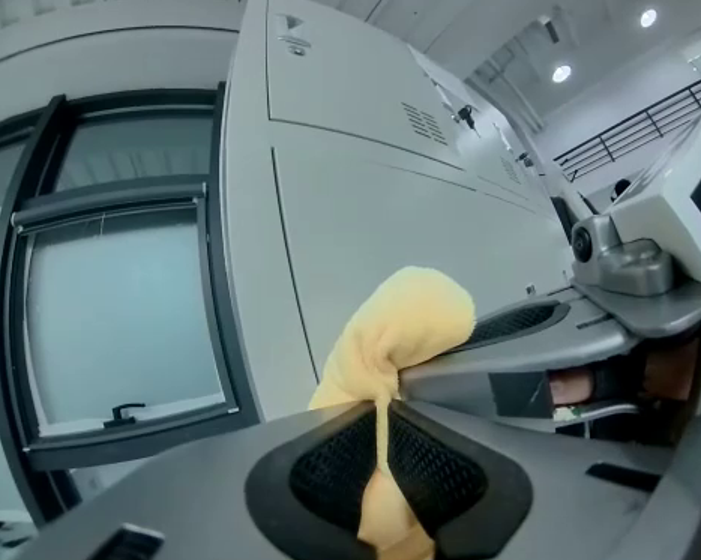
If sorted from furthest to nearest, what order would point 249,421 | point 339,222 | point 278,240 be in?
point 249,421 > point 339,222 > point 278,240

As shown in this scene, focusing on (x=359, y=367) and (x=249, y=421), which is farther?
(x=249, y=421)

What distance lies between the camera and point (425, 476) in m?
0.07

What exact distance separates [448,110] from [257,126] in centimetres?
37.1

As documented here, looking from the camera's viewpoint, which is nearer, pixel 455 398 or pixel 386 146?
pixel 455 398

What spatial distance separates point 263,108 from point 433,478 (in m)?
0.25

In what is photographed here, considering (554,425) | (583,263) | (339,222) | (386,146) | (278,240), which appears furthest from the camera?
(386,146)

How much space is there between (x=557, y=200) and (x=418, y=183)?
1.55 meters

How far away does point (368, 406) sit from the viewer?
0.326ft

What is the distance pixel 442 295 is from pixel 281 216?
104mm

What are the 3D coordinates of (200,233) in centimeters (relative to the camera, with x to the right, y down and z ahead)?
(-56.3, -17.5, 78.3)

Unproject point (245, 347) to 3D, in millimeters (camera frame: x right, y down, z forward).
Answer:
(-53, 33, 107)

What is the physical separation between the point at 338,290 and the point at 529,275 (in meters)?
0.32

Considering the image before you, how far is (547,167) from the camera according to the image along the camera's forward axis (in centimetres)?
117.8

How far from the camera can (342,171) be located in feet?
0.56

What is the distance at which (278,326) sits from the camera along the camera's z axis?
0.385 ft

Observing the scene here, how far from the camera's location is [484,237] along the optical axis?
246mm

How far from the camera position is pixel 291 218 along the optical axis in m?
0.14

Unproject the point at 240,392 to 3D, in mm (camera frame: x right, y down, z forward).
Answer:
(-369, 365, 676)

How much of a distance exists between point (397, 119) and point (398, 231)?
0.546 ft

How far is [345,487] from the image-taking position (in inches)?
2.88

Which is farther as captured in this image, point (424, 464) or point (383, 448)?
point (383, 448)

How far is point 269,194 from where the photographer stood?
13.7 centimetres
